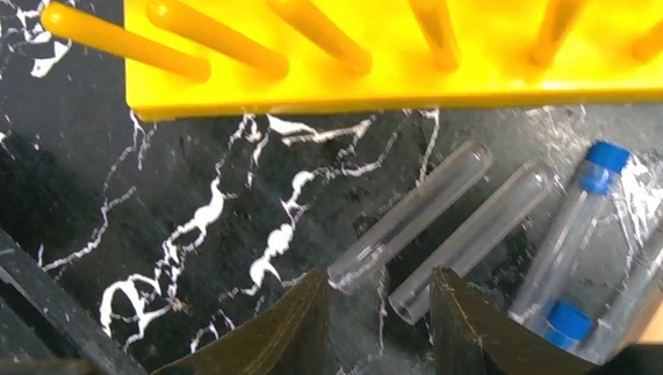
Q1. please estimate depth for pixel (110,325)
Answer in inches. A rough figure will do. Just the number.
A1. 9

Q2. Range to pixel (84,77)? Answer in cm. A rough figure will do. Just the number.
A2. 24

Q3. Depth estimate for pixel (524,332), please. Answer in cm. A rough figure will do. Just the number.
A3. 9

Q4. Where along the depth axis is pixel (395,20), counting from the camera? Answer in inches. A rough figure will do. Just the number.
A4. 7

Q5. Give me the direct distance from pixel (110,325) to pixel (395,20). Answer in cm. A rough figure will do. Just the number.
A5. 18

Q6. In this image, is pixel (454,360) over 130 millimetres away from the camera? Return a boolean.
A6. False

